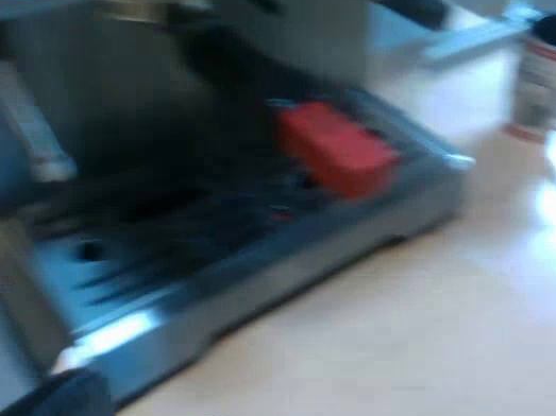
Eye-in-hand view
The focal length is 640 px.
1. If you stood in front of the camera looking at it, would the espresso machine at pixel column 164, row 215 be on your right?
Yes
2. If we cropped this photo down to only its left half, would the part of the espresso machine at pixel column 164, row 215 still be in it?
Yes
